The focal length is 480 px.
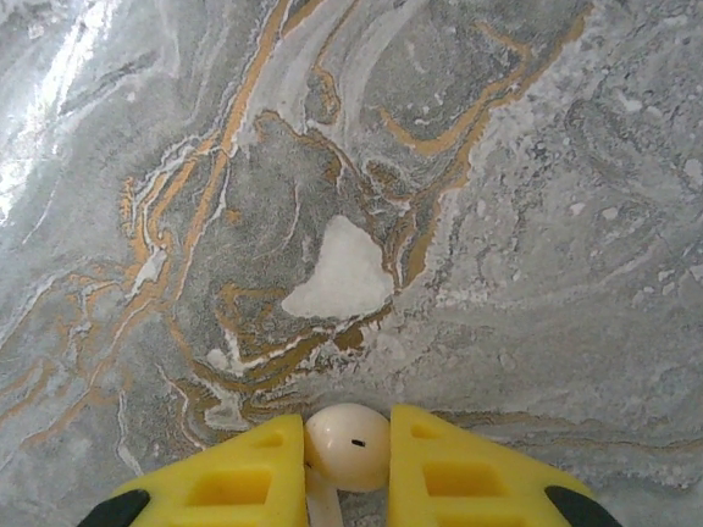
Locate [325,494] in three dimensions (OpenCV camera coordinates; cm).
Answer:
(-0.5, 4.5, 9.2)

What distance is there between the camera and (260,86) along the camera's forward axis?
8.7 cm

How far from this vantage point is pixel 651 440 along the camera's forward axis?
10.1 centimetres

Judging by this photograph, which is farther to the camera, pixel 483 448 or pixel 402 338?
pixel 402 338

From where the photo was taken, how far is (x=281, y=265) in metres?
0.09

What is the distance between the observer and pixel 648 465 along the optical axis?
0.10m

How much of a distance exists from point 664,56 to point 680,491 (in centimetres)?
9.0

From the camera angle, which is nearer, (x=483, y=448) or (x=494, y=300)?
(x=483, y=448)

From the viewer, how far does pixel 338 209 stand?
9.1cm

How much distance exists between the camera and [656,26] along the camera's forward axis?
9.0cm

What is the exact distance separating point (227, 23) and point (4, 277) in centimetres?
6.4

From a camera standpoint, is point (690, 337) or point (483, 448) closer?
point (483, 448)

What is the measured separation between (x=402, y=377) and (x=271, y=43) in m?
0.07

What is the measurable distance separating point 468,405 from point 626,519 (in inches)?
1.74

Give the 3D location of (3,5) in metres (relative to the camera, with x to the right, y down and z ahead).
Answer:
(-0.063, -0.046, 0.083)

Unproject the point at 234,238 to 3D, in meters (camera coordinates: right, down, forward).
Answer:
(-0.022, -0.005, 0.091)

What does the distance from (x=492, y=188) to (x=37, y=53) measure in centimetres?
8.8

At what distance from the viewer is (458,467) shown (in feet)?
0.23

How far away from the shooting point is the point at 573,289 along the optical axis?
3.77 inches

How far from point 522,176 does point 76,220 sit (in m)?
0.09

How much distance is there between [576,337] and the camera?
9.7 centimetres
